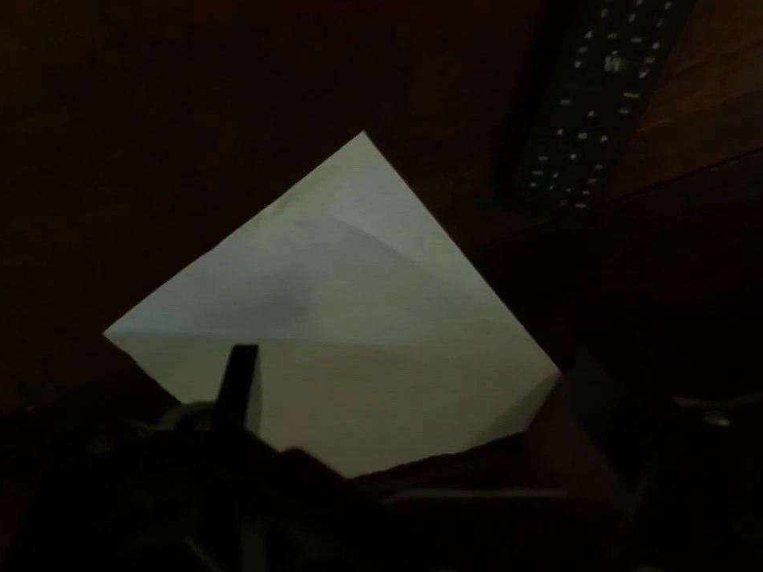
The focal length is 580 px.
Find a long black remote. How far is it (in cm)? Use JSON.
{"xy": [624, 32], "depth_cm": 28.6}
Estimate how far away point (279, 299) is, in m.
0.425
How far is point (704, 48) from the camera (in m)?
0.310
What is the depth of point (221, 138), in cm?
35.4
